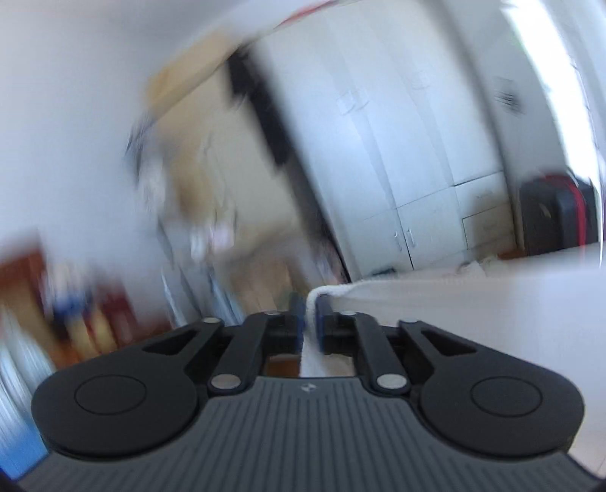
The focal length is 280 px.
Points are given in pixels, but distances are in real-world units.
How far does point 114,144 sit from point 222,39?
0.923 m

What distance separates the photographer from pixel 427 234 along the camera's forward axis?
4.617 ft

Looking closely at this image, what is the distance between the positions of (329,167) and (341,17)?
33.53 inches

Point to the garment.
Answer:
[473,302]

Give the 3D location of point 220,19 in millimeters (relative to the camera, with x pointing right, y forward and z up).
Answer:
(-636, 1554, 1566)

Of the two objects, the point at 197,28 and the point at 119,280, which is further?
the point at 197,28

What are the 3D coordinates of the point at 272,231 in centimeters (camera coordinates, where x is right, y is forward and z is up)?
(-20.7, 167.0, 2.2)

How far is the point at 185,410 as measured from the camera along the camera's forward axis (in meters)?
0.050

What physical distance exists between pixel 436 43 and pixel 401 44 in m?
0.208

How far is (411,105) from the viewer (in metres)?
1.271

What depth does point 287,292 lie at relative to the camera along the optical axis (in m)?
1.382

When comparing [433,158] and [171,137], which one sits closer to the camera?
[433,158]

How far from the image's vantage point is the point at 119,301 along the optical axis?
1049mm

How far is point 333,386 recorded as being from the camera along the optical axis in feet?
0.206

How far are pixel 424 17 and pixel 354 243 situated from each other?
1350 mm

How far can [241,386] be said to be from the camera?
0.062 meters

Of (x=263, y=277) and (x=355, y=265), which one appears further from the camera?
(x=355, y=265)

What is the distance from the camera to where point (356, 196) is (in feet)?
4.641
